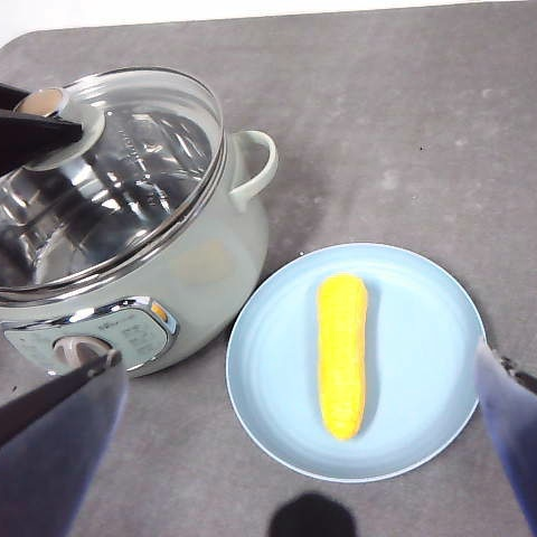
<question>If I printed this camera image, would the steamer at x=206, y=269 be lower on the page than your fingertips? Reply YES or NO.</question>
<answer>NO.</answer>
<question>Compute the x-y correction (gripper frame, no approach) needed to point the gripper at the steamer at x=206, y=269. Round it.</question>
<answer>The sideways and vertical offset from the gripper's axis to the steamer at x=206, y=269 is 7cm left and 7cm down.</answer>
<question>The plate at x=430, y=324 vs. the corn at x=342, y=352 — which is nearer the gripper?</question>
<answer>If you compare the plate at x=430, y=324 and the corn at x=342, y=352, the one nearest the gripper jaws is the corn.</answer>
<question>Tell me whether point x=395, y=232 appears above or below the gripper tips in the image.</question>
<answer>In the image, point x=395, y=232 is above the gripper tips.</answer>
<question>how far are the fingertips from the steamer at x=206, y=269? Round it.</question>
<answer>From the fingertips, the distance to the steamer at x=206, y=269 comes to 26cm.</answer>
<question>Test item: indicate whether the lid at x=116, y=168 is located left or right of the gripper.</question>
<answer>Relative to my fingers, the lid at x=116, y=168 is on my left.</answer>
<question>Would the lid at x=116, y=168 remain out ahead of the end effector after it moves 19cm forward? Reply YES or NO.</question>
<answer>YES.</answer>
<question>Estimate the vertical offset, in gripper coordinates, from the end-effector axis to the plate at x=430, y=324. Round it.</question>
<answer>The TCP, moving up or down in the tool frame to center on the plate at x=430, y=324, needs to go 12cm down.</answer>
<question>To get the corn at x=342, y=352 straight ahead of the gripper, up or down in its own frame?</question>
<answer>To aim directly at the corn at x=342, y=352, the end effector must shift, in its own frame, down.</answer>
